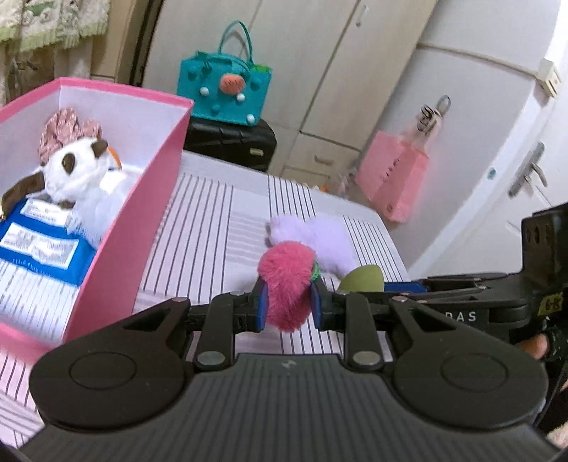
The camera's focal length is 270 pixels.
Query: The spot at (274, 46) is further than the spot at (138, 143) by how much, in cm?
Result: 56 cm
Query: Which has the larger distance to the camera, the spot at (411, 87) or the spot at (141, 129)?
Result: the spot at (411, 87)
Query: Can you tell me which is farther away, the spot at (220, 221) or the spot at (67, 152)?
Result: the spot at (220, 221)
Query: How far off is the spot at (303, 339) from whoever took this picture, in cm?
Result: 23 cm
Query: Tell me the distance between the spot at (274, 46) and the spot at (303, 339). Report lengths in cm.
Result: 99 cm
